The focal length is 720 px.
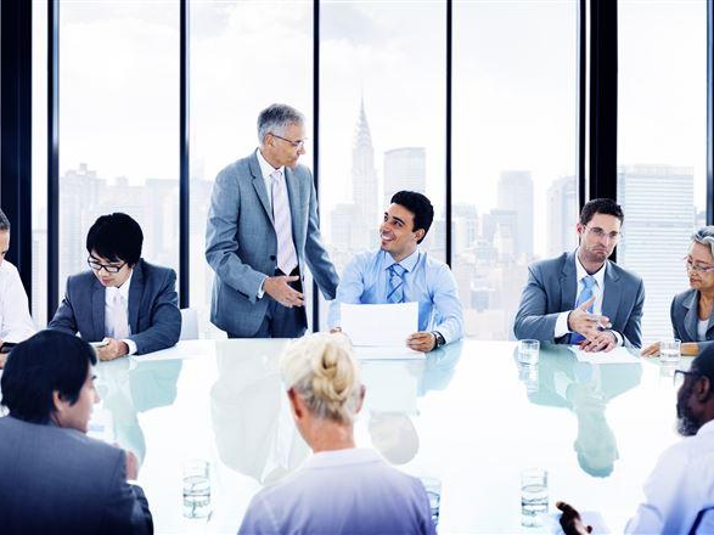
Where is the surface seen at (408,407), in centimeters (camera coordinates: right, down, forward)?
(15, 42, 215)

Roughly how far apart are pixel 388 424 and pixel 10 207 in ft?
13.5

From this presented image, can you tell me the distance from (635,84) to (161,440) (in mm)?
4487

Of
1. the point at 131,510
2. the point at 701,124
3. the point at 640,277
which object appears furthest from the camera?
the point at 701,124

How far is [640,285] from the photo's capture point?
3.55 meters

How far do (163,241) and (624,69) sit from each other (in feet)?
11.7

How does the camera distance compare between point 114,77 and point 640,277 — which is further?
point 114,77

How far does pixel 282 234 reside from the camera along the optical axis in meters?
4.05

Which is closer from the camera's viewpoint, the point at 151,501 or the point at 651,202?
the point at 151,501

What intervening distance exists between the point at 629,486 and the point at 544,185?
4.23 meters

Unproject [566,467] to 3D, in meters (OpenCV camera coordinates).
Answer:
(0.49, 0.47, 1.70)

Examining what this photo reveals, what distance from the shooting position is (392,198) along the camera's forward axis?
146 inches

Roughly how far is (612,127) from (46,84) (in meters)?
4.09

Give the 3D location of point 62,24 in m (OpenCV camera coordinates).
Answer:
(-2.23, -1.84, 5.43)

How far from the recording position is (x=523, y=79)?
5715mm

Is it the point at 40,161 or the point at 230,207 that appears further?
the point at 40,161

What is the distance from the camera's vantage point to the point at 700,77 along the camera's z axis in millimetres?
5028

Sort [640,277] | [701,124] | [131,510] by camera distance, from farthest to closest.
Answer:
[701,124] > [640,277] > [131,510]

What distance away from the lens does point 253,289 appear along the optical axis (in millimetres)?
3694

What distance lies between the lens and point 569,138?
5.44m

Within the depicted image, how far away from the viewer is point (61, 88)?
5.45 meters

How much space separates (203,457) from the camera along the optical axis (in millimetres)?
1737

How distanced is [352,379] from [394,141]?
4322mm
